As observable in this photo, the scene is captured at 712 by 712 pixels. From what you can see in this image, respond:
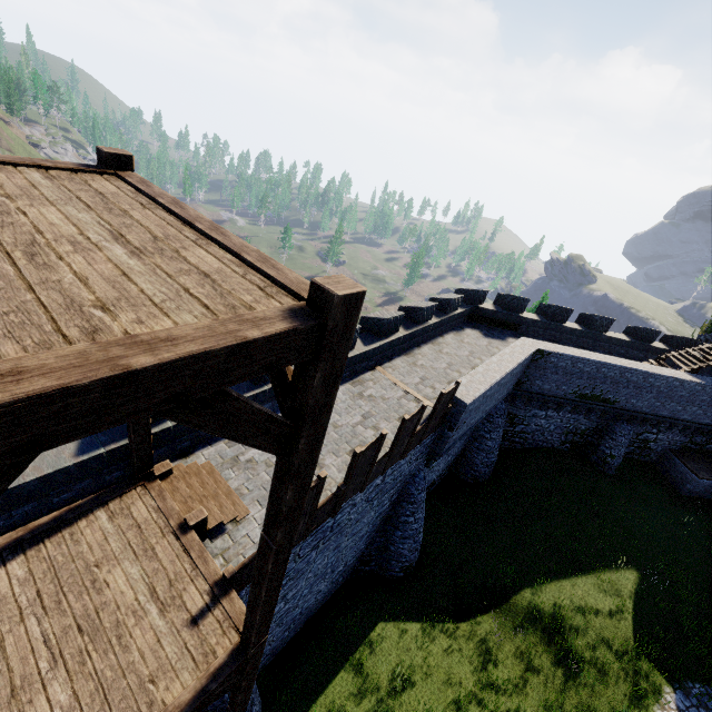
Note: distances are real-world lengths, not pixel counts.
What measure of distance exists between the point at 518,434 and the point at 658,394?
25.1 ft

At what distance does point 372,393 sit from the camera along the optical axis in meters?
12.9

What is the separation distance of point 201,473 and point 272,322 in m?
7.40

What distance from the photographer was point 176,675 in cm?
505

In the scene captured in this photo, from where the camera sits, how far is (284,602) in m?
9.84

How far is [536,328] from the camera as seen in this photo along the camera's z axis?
21875 mm

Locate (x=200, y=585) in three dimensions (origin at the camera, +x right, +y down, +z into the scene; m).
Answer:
(-2.63, 3.89, 6.04)

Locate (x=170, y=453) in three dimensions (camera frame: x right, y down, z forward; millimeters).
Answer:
(-4492, 2361, 8633)

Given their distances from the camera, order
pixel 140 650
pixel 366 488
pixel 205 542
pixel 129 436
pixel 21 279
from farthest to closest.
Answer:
pixel 366 488 > pixel 205 542 > pixel 129 436 > pixel 140 650 > pixel 21 279

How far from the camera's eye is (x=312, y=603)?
12602 mm

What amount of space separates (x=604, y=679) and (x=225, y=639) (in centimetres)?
1463

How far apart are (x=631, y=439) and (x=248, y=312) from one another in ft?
91.4

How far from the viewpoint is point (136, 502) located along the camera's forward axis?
692cm

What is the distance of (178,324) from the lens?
2.03 meters

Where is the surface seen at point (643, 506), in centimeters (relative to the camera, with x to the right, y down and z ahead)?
(1632, 855, 2020)

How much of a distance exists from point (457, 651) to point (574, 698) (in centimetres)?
387

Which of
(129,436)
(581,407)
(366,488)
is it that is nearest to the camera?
(129,436)

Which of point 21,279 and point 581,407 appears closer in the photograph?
point 21,279

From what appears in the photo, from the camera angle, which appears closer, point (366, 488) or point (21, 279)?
point (21, 279)

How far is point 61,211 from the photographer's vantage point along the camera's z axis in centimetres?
298

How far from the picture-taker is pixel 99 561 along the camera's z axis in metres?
5.96

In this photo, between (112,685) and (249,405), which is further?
(112,685)

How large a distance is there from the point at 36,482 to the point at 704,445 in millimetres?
33327
